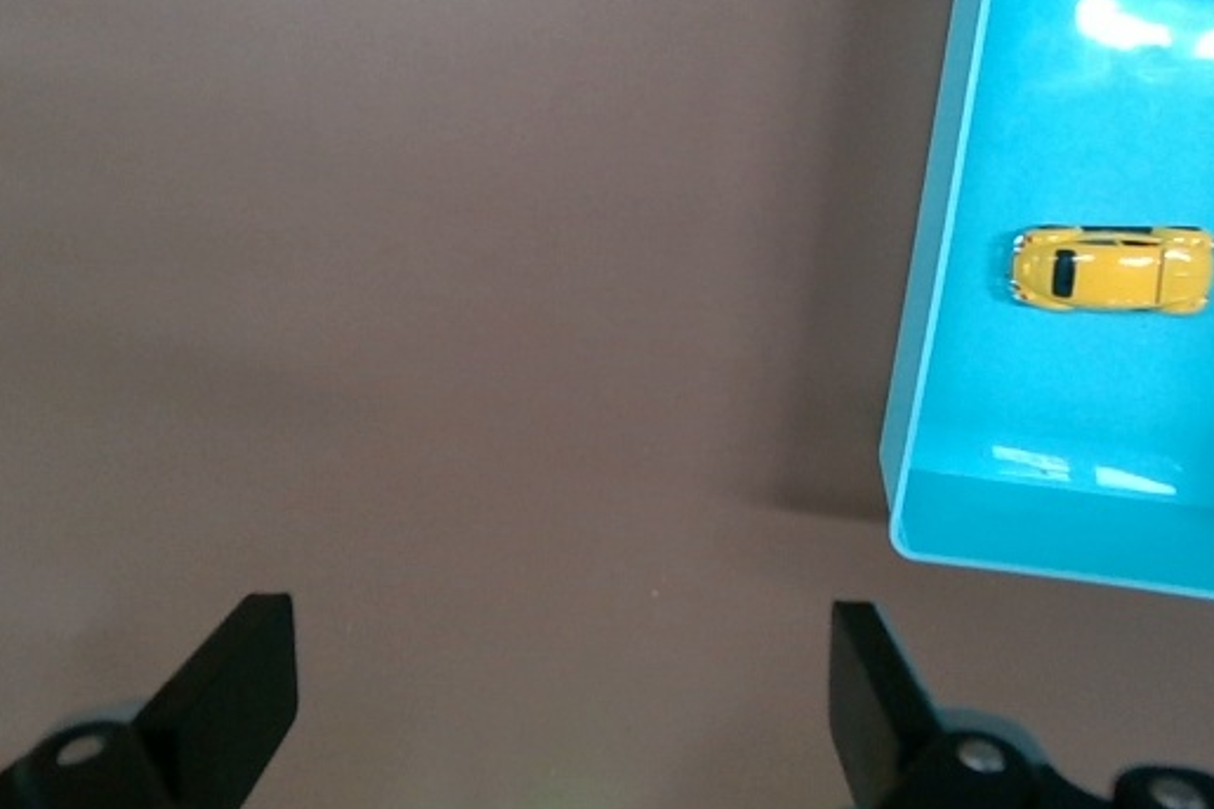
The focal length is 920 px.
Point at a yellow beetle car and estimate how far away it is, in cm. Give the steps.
Location: (1066, 267)
Opposite edges: (1113, 227), (1113, 310)
Size in pixels = 310 − 227 = 83 px
Physical size ≈ 4.5 cm
Distance from the camera = focal length × physical size / size in pixels = 920 × 4.5 / 83 = 49.9 cm
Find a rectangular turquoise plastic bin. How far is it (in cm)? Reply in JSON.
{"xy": [1160, 62], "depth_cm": 49.2}
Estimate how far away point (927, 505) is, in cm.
50.0
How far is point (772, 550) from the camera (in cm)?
56.8
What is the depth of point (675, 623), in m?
0.58
